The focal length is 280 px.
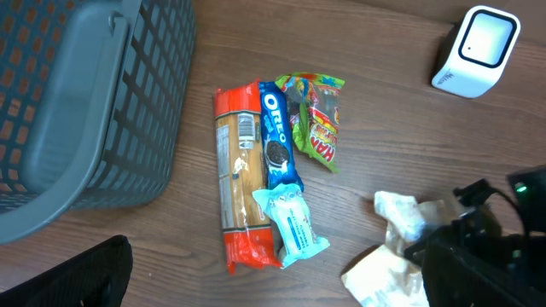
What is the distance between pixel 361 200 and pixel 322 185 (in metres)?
0.069

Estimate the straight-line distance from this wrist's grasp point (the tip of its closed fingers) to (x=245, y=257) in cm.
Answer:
31.5

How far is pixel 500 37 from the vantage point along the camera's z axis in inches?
17.73

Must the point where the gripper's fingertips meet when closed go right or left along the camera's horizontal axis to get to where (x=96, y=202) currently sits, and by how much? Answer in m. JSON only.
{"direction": "left", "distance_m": 0.175}

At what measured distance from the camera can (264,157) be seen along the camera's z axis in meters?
0.448

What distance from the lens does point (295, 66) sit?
51.9cm

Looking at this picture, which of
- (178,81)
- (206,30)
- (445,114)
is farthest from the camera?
(206,30)

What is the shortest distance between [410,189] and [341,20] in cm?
34.8

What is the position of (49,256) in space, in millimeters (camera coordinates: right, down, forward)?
(-352, 160, 430)

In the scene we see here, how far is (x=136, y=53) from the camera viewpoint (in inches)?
10.31

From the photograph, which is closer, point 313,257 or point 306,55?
point 313,257

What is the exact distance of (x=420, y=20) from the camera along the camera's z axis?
0.550 metres

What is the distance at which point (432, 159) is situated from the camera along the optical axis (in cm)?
47.8

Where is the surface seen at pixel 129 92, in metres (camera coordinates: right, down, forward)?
(-0.137, -0.058, 0.260)

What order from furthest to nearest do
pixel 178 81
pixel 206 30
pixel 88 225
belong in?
pixel 206 30 → pixel 88 225 → pixel 178 81

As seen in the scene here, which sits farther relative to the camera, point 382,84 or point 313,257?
point 382,84

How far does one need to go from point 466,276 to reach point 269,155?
37.6 cm

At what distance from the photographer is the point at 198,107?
1.623 ft

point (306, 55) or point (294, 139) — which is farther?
point (306, 55)

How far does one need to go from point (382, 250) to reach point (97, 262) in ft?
1.407

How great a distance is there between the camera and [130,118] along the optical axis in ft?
0.892

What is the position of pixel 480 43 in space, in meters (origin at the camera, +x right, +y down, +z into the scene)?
(0.342, -0.184, 0.454)

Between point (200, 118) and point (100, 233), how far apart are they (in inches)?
9.65

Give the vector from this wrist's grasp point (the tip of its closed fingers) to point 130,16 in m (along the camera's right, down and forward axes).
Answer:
(-0.125, -0.155, 0.147)

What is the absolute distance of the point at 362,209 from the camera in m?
0.455

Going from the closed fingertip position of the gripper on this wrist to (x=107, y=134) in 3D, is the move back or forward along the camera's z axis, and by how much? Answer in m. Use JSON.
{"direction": "forward", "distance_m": 0.130}

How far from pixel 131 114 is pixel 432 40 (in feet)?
1.819
